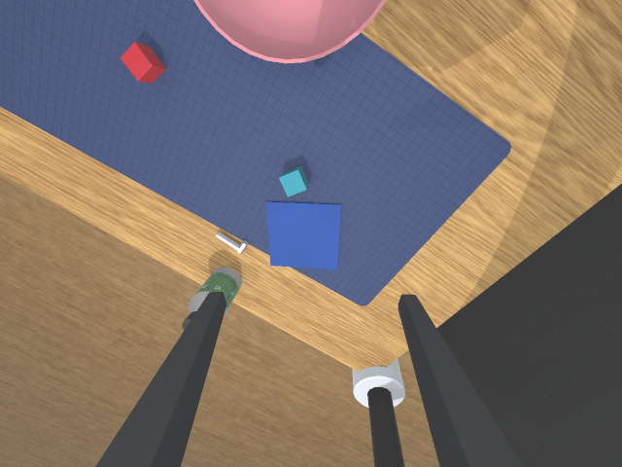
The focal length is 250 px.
Prompt: What's the depth of the block @ x=293, y=181 in this frame? Roughly is fine.
Response: 293 mm.

Prompt: Depth reading at the surface at x=541, y=286? Roughly is fine.
Response: 493 mm.

Prompt: What is the distance between the camera and the bottle @ x=216, y=283? Roughly is fine.
Response: 350 mm.

Prompt: need distance the hex key @ x=232, y=243 to the surface at x=51, y=9
Roughly is fine.
Response: 312 mm.

Prompt: Give me the depth of the hex key @ x=232, y=243. Roughly is fine.
Response: 358 mm.

Prompt: For the log: distance between the bottle @ x=216, y=283 and the block @ x=293, y=181? Roughly is fine.
Response: 180 mm.

Prompt: From the camera, how far is the tile @ x=303, y=234? Roughly is fine.
Response: 345 mm.

Prompt: Roughly how far is the surface at x=516, y=142 from the tile @ x=303, y=234 in the actual scene? Roughly is fine.
Response: 266 mm.

